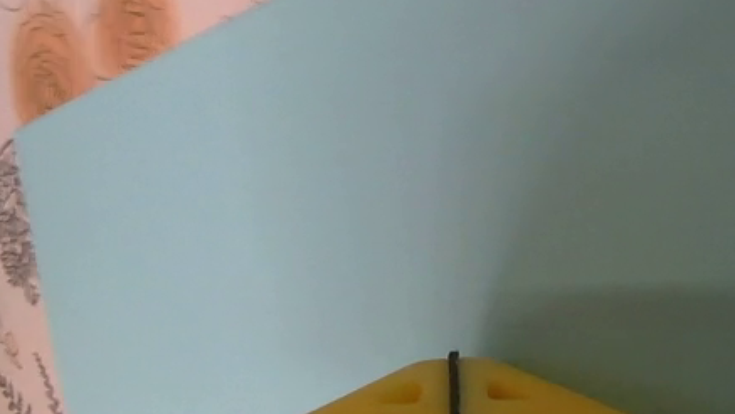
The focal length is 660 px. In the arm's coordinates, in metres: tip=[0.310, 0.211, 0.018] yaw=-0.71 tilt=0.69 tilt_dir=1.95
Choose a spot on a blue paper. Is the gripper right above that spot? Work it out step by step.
Blue paper: pixel (547, 137)
Where the gripper would land: (482, 370)
Offset right in the picture ≈ 0.011 m
Offset up in the picture ≈ 0.036 m
Picture right, in the arm's axes = (cos(yaw), sin(yaw)) = (cos(-0.71), sin(-0.71)) = (0.758, -0.652)
Picture up, in the arm's axes = (-sin(yaw), cos(yaw)) = (0.652, 0.758)
Move = offset right * picture right + offset up * picture up = 0.011 * (0.758, -0.652) + 0.036 * (0.652, 0.758) = (0.032, 0.020) m
New position = tip + move = (0.310, 0.211) + (0.032, 0.020) = (0.342, 0.231) m
Length of the move = sqrt(0.032^2 + 0.020^2) = 0.038 m
Lined up (within 0.02 m)? 0.038 >= 0.02, so no
